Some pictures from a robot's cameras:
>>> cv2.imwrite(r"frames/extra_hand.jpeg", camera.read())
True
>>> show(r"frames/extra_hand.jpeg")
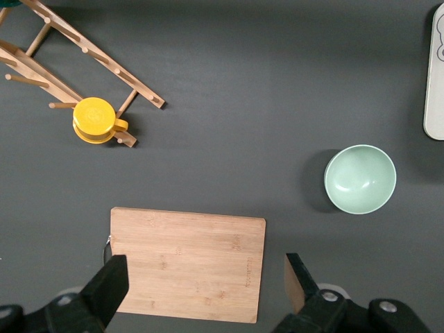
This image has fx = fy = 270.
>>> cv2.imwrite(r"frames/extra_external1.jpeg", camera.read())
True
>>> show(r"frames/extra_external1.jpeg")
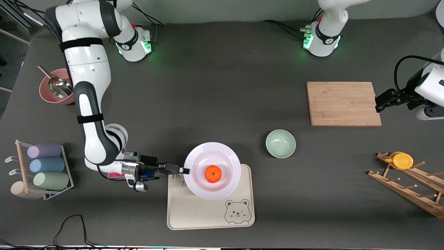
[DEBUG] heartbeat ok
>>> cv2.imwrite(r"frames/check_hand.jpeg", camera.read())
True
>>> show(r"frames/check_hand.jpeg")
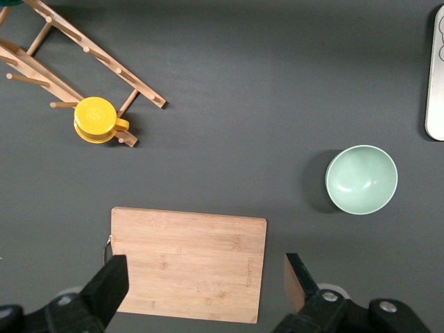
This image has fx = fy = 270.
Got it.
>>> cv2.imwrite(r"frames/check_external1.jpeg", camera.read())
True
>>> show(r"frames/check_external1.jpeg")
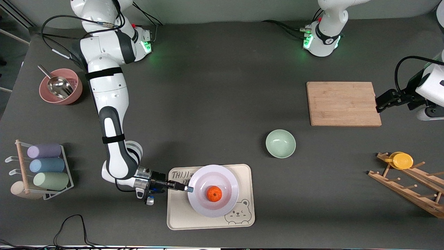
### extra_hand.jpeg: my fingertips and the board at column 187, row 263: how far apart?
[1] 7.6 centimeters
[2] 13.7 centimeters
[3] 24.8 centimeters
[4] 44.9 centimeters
[4] 44.9 centimeters

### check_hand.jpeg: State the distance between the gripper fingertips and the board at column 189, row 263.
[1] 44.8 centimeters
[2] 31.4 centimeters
[1] 44.8 centimeters

